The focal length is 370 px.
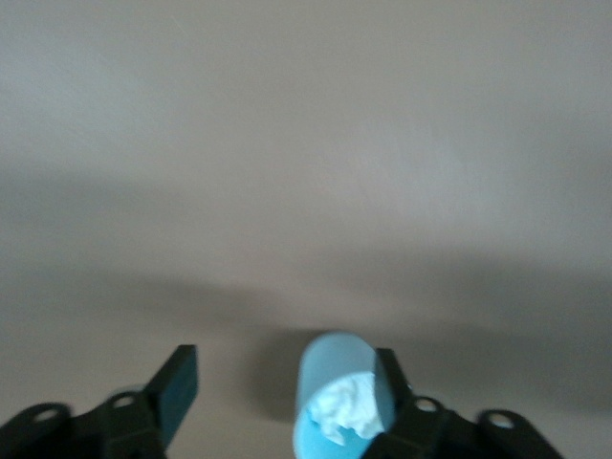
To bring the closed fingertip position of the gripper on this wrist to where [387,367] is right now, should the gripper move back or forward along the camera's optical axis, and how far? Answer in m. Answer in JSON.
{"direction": "back", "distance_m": 0.028}

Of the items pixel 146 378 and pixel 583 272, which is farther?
pixel 583 272

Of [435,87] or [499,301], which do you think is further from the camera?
[499,301]

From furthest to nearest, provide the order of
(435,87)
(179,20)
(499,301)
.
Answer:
1. (499,301)
2. (435,87)
3. (179,20)

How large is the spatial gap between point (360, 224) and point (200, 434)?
0.199 metres

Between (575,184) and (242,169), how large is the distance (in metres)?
0.250

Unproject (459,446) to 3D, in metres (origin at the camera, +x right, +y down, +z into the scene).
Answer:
(0.041, 0.058, 0.100)

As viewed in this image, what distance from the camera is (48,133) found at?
0.781 feet

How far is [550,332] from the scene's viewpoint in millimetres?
296

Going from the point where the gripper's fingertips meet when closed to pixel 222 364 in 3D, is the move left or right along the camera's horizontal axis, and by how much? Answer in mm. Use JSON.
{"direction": "left", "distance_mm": 54}

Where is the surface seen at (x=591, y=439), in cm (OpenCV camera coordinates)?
(24.0, 17.5, 31.4)

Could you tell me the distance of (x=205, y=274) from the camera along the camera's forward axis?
10.29 inches

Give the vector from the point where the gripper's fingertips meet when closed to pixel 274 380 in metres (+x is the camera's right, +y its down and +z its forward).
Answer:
(-0.015, 0.048, 0.113)

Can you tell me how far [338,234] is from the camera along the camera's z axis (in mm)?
267

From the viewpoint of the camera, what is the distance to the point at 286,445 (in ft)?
0.939

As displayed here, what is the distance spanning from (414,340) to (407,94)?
7.18 inches

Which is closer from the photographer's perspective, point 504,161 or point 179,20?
point 179,20

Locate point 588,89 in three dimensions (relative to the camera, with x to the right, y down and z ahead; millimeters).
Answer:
(206, -106, 270)

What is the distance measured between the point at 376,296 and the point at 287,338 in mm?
73

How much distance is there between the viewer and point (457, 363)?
11.46 inches

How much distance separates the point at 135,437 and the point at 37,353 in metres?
0.230

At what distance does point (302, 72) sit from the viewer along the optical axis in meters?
0.248

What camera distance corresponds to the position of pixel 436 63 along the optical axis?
0.256 m

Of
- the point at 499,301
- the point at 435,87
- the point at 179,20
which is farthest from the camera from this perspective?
the point at 499,301

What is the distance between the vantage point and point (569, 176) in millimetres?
278

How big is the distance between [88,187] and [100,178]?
0.035 feet

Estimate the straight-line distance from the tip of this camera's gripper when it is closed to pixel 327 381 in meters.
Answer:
0.054
